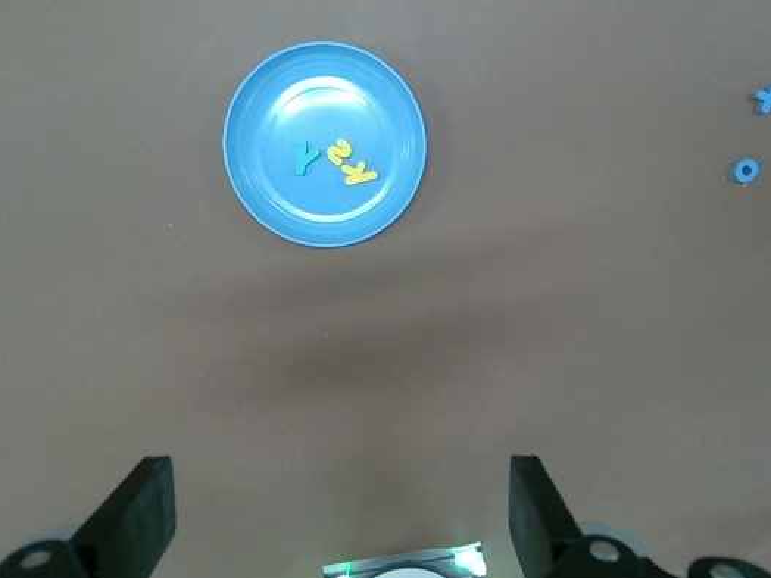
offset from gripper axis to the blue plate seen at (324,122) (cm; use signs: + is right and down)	[-4.6, -15.6]
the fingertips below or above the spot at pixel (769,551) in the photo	above
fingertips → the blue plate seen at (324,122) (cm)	44.9
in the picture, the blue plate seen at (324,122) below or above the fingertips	above
